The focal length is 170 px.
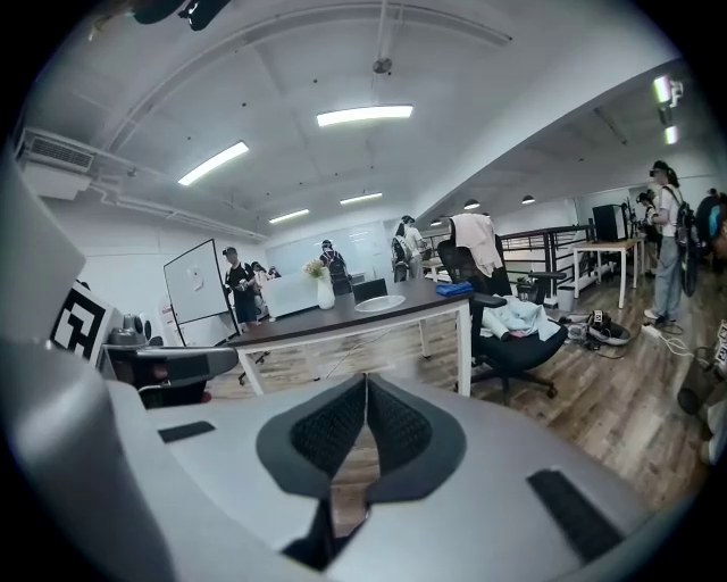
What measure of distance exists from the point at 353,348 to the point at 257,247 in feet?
18.019

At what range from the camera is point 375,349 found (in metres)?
2.014

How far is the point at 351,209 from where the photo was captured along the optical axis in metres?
5.520

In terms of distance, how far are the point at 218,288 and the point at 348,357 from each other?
71.72 inches

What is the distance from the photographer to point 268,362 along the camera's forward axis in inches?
88.92

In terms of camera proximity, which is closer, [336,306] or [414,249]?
[336,306]

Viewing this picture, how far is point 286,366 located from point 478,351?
7.175 ft

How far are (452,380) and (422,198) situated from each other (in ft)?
16.877

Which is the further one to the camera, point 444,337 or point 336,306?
point 444,337

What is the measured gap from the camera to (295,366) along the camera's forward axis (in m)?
2.018

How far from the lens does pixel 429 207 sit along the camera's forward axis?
459.5 cm

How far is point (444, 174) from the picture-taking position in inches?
128.54

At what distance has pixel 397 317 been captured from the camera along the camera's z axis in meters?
0.713

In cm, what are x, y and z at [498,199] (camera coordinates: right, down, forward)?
(395.8, -271.4, 402.1)

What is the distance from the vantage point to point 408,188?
17.576 feet

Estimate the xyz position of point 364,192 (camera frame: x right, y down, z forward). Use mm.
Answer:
(-49, -3204, 5189)

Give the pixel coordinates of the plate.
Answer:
(378, 304)

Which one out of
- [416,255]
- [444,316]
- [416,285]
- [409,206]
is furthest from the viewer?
[409,206]
